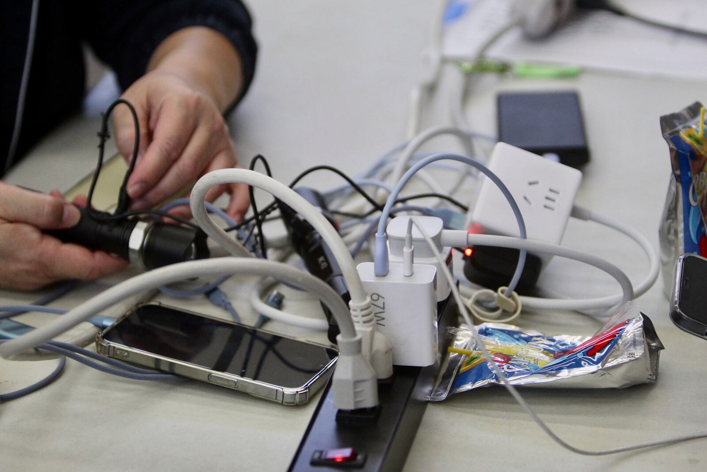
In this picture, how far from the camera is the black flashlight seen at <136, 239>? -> 27.4 inches
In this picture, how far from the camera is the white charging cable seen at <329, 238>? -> 21.4 inches
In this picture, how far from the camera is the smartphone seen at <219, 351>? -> 24.9 inches
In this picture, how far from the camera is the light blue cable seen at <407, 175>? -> 23.1 inches
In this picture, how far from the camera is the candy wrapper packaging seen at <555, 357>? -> 24.2 inches
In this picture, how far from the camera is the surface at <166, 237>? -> 27.2 inches
